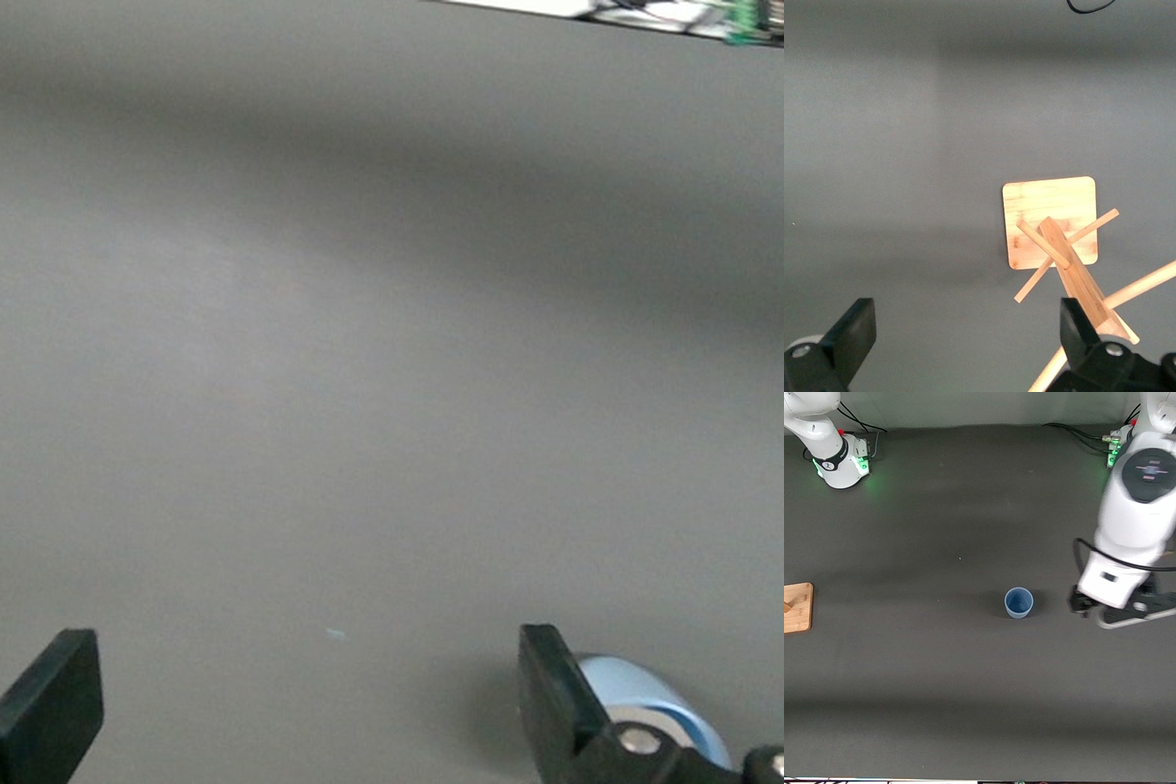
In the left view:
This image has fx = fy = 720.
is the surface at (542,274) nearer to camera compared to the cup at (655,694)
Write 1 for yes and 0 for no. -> 0
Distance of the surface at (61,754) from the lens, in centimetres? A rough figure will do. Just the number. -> 13
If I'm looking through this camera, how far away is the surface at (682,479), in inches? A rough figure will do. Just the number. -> 20
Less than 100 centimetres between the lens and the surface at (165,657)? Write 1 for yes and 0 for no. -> 1
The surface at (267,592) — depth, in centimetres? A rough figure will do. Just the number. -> 52
